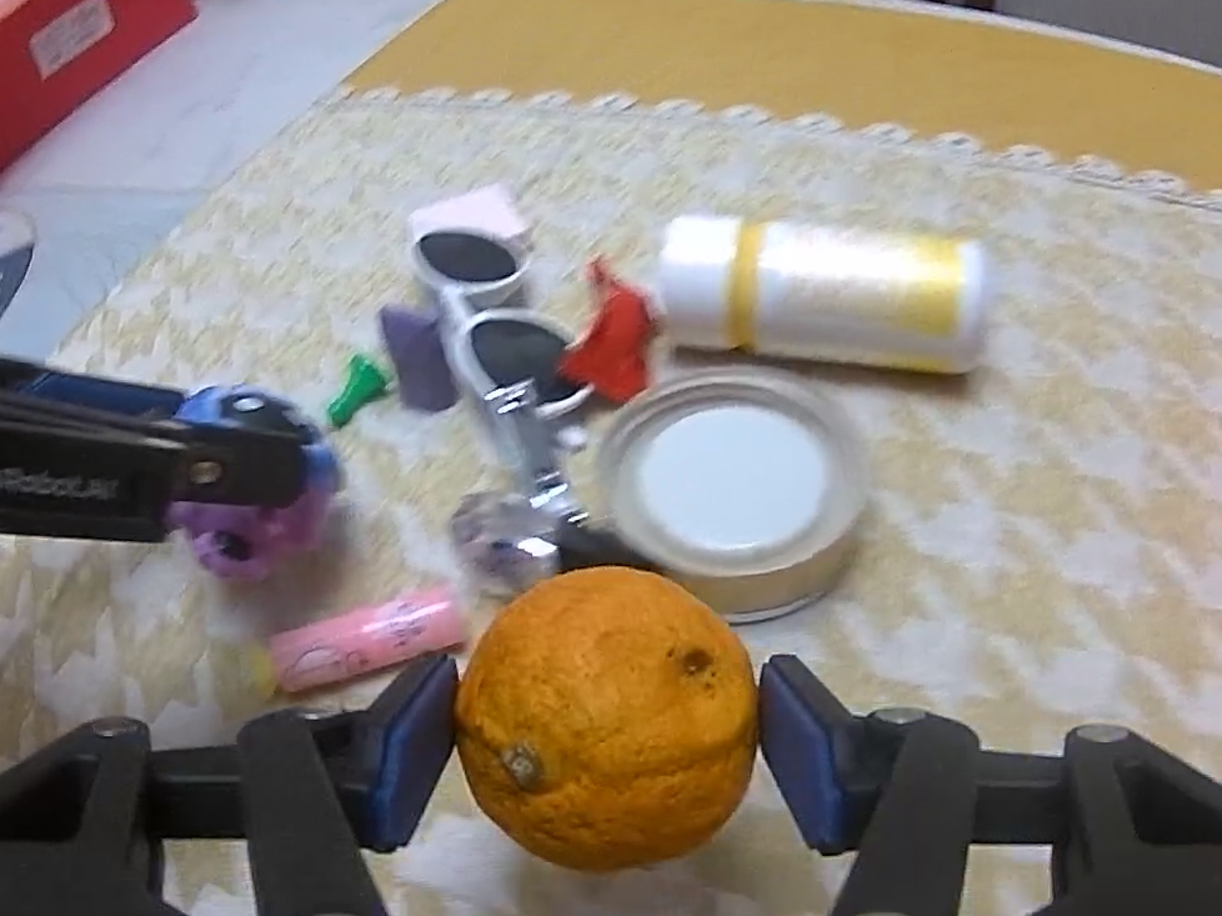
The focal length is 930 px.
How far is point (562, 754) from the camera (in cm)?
11.6
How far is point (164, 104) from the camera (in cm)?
55.2
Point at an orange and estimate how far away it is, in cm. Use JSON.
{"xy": [610, 716], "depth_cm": 11.7}
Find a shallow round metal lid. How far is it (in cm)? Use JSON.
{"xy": [732, 487], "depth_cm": 25.7}
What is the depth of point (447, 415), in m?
0.314
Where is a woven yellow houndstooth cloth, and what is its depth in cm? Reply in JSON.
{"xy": [1070, 479], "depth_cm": 27.0}
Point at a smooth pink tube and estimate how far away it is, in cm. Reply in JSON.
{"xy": [369, 635], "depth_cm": 23.9}
